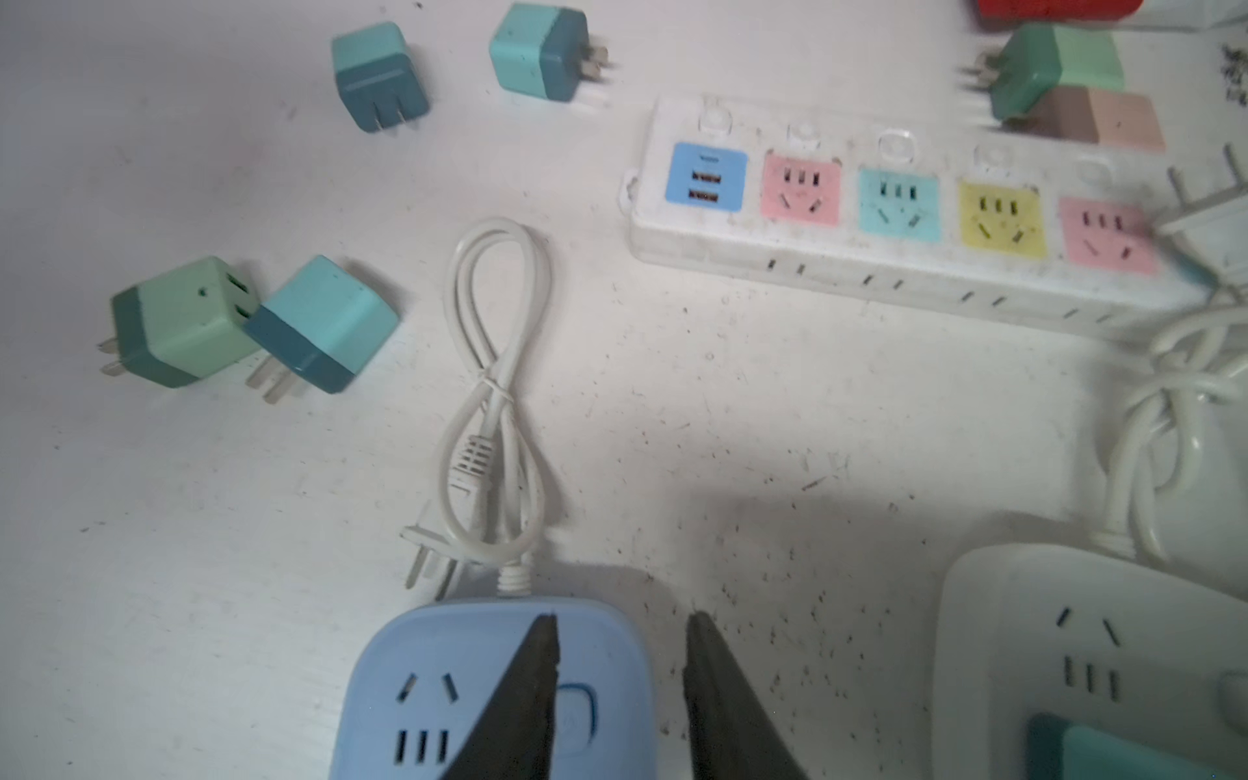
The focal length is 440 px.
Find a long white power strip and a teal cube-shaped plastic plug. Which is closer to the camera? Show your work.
Long white power strip: pixel (964, 220), depth ≈ 18.7 cm
Teal cube-shaped plastic plug: pixel (374, 71), depth ≈ 23.5 cm
Compare the depths: 18.7 < 23.5
Closer: long white power strip
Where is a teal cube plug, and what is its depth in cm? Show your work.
Location: (543, 55)
Endpoints: (493, 39), (605, 63)
Span in pixels = √((605 - 493)² + (63 - 39)²) = 115 px
Real span ≈ 6.5 cm
Distance from the camera = focal length · real span / span in pixels = 440 · 6.5 / 115 = 24.9 cm
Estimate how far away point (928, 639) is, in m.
0.163
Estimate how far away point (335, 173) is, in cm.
24.7
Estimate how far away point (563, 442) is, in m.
0.192
